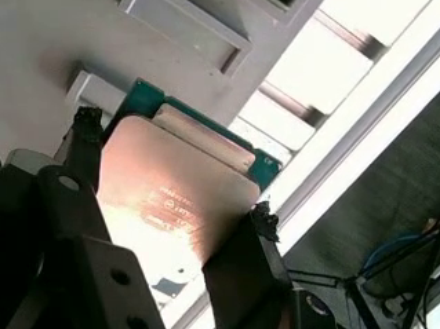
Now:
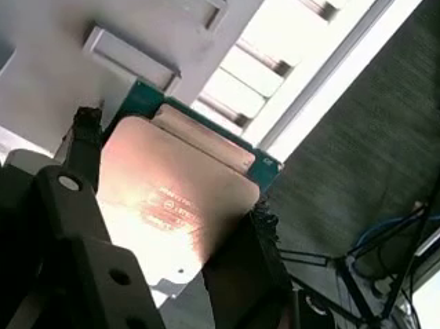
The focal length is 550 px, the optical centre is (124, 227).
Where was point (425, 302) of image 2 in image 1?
[439, 322]
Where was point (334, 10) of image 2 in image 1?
[381, 47]
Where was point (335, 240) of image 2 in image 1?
[345, 258]
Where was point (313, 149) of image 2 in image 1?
hidden
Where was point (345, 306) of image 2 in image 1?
[355, 328]
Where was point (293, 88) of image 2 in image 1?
[327, 141]
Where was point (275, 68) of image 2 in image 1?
[304, 115]
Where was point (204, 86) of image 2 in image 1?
hidden
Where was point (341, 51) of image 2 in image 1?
[388, 97]
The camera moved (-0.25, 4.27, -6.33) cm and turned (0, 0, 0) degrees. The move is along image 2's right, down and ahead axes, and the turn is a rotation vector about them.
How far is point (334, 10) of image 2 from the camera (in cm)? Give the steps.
Match in image 1: (381, 47)
Lens distortion: small
Without the rotation = (381, 47) rotated by (0, 0, 0) degrees = (381, 47)
Disparity in x = 381 - 334 = 47 px
Pixels from centre = 381 - 124 = 257 px
Depth = (focal length * move right - pixels from centre * move ahead) / disparity = (550 * (-0.25) - 257 * (-6.33)) / 47 = (-137.5 - (-1626.81)) / 47 = 1489.31 / 47 = 31.7 cm
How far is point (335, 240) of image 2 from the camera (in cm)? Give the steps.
Match in image 1: (345, 258)
Lens distortion: small
Without the rotation = (345, 258) rotated by (0, 0, 0) degrees = (345, 258)
Disparity in y = 258 - 240 = 18 px
Pixels from centre = 258 - 227 = 31 px
Depth = (focal length * move down - pixels from centre * move ahead) / disparity = (550 * 4.27 - 31 * (-6.33)) / 18 = (2348.5 - (-196.23)) / 18 = 2544.73 / 18 = 141.4 cm
